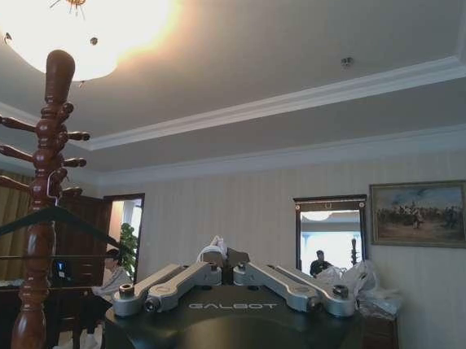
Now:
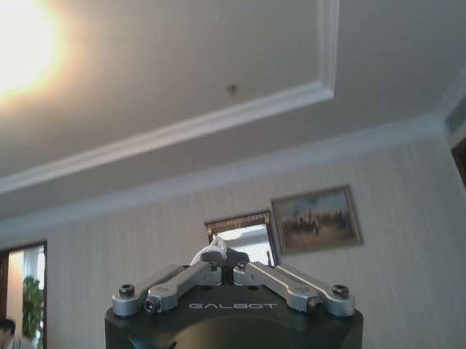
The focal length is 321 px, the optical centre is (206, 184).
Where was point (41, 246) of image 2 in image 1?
[139, 199]
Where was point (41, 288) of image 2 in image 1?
[135, 235]
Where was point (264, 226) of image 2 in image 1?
[357, 212]
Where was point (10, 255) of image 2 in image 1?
[114, 202]
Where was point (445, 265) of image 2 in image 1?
out of view
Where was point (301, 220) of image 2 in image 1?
[400, 211]
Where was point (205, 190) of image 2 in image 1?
[299, 167]
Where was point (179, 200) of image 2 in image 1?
[271, 173]
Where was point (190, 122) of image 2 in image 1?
[295, 94]
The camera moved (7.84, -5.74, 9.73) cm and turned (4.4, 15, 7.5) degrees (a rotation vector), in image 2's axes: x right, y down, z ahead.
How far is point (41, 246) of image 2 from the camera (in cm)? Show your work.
Match in image 1: (139, 199)
Lens distortion: small
Corrected for the turn = (139, 199) rotated by (-4.4, -15, -7.5) degrees = (48, 242)
Disparity in x = 48 − 41 = 7 px, too small to triangulate
Depth ≈ 448.1 cm
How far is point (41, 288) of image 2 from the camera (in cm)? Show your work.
Match in image 1: (135, 235)
Lens distortion: small
Corrected for the turn = (135, 235) rotated by (-4.4, -15, -7.5) degrees = (47, 283)
Disparity in x = 47 − 41 = 6 px, too small to triangulate
Depth ≈ 440.5 cm
